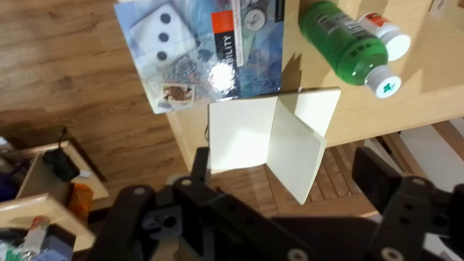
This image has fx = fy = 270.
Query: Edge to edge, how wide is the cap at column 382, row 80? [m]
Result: It measures about 0.037m.
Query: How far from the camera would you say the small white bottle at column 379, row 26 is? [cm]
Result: The small white bottle at column 379, row 26 sits about 42.6cm away.
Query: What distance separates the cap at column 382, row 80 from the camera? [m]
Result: Approximately 0.301m.
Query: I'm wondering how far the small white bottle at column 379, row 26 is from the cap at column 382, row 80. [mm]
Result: Close to 178mm.
